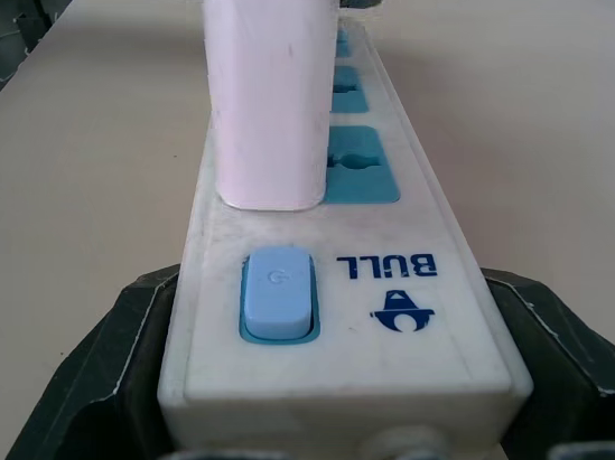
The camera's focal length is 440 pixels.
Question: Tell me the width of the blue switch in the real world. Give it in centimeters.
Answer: 1.2 centimetres

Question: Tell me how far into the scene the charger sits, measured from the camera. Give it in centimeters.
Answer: 7.2 centimetres

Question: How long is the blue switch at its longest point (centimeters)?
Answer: 1.6 centimetres

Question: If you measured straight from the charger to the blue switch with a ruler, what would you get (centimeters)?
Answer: 3.5 centimetres

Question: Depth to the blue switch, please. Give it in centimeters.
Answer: 6.9 centimetres

